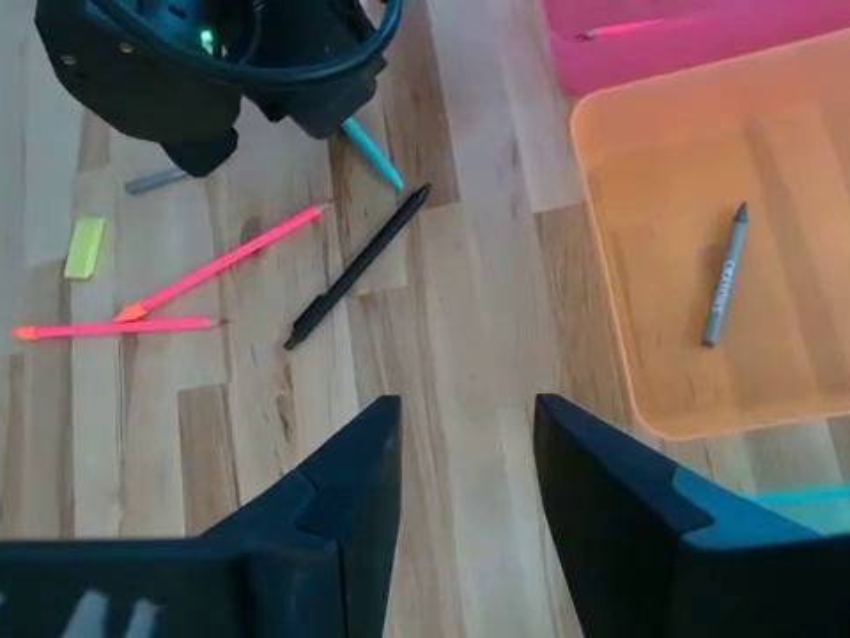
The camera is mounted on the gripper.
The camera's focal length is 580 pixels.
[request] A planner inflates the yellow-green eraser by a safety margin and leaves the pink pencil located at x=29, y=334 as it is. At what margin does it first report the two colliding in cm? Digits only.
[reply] 3.6
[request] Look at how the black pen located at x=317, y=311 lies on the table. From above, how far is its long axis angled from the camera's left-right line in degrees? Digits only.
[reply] 47
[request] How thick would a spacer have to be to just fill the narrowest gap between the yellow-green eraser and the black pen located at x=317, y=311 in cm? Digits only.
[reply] 17.6
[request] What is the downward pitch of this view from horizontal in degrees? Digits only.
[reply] 74
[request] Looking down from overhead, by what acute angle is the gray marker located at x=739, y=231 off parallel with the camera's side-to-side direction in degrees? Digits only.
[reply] 71
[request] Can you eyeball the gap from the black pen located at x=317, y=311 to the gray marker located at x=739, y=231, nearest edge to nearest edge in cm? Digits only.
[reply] 18.8
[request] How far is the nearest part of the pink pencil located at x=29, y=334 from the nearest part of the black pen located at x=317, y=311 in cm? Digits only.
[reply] 5.9
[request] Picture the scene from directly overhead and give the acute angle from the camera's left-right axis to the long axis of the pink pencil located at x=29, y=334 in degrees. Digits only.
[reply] 1
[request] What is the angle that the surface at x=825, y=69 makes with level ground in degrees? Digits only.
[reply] 89
